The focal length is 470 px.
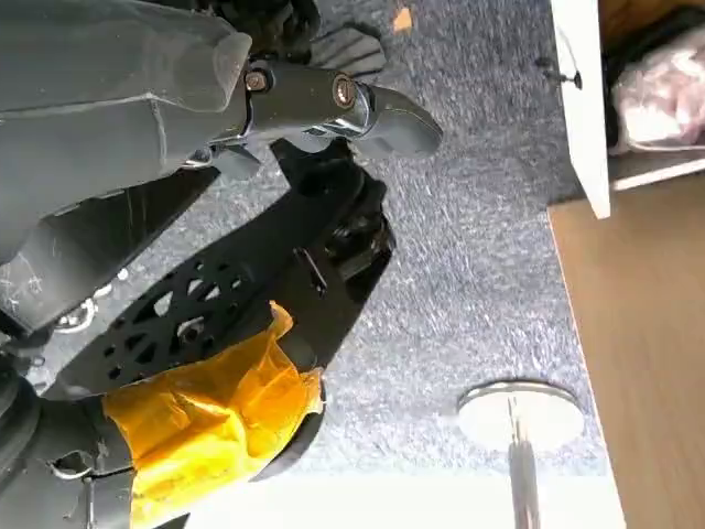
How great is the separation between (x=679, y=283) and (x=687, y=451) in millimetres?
243

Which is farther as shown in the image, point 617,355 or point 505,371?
point 505,371

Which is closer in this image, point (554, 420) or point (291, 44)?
point (291, 44)

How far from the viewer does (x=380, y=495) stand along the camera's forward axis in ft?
6.143

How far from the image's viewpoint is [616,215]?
822 millimetres

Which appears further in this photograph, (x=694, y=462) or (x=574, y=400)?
(x=574, y=400)

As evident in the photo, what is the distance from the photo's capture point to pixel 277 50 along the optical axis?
27.4 centimetres

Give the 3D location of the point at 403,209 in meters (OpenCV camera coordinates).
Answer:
(0.097, -0.106, 0.930)

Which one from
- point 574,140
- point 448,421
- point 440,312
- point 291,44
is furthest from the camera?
point 448,421

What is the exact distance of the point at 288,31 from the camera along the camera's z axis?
0.285m

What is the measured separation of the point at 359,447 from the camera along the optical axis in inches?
69.09

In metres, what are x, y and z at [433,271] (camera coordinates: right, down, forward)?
(0.174, 0.016, 1.050)

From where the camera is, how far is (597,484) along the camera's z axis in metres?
1.687

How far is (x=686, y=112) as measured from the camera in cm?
62.7

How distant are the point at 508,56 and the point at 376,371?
90.7cm

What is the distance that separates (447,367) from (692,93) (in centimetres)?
87.7

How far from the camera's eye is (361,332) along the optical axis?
4.029 feet

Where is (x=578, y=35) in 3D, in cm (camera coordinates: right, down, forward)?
(27.0, -27.4, 58.3)

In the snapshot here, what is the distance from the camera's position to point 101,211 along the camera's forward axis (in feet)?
0.724

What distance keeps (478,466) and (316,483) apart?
66.9 cm

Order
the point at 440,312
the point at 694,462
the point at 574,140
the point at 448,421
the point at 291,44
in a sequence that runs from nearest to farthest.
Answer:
the point at 291,44
the point at 694,462
the point at 574,140
the point at 440,312
the point at 448,421

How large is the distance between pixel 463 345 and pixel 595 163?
0.659 metres

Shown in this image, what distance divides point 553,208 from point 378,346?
1.888 feet
